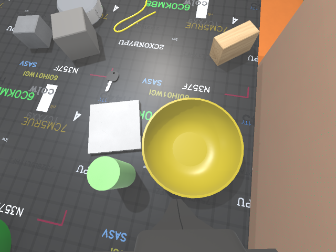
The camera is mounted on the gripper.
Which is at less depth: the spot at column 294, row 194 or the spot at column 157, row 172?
The spot at column 157, row 172 is the nearer one.
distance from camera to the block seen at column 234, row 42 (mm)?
It's roughly 291 millimetres from the lens.
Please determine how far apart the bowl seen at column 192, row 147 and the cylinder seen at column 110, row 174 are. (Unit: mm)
137 millimetres or so.
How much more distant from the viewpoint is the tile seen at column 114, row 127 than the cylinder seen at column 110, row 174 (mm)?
Around 95 millimetres deeper.
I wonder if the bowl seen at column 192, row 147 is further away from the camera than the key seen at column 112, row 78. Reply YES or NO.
NO.
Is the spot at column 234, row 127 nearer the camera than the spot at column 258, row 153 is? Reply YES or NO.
YES.
